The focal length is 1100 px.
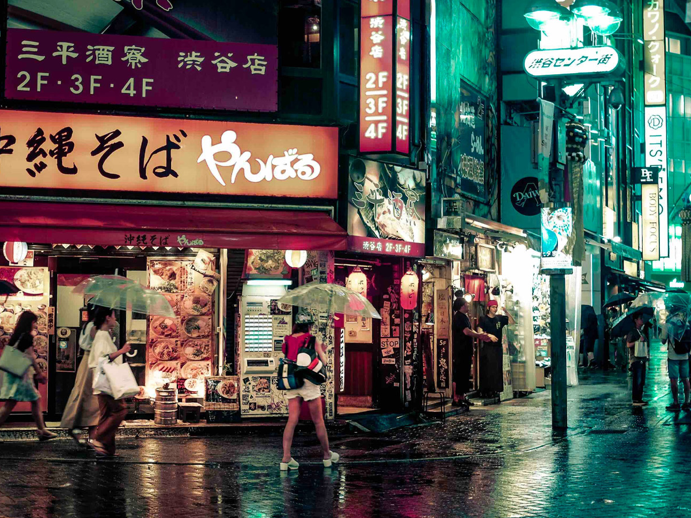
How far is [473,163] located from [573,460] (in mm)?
10313

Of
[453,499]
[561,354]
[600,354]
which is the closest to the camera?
[453,499]

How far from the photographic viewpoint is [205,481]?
11.5 m

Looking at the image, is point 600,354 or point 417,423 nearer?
point 417,423

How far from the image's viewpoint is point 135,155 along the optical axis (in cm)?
1677

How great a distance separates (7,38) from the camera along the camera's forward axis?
16.3 meters

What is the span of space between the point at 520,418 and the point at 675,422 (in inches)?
98.3

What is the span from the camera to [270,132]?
17401 millimetres

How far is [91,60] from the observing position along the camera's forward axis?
54.6 ft

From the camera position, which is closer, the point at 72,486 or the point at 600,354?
the point at 72,486

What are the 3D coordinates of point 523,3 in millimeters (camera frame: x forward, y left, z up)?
(26628, -4289, 6182)

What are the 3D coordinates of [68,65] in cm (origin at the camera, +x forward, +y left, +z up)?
(1655, 417, 290)

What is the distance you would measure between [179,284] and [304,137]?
120 inches

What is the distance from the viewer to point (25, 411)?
16964 mm

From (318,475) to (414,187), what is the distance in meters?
8.30

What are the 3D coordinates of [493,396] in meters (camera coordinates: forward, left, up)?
(21.76, -2.91, -2.72)

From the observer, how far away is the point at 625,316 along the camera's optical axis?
21.3 m

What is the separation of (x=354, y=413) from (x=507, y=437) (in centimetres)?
329

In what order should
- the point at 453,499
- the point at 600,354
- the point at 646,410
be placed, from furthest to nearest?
the point at 600,354 > the point at 646,410 > the point at 453,499

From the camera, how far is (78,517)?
938 cm

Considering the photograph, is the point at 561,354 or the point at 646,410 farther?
the point at 646,410

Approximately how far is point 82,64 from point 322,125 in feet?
12.6

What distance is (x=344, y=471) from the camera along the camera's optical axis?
12.4m
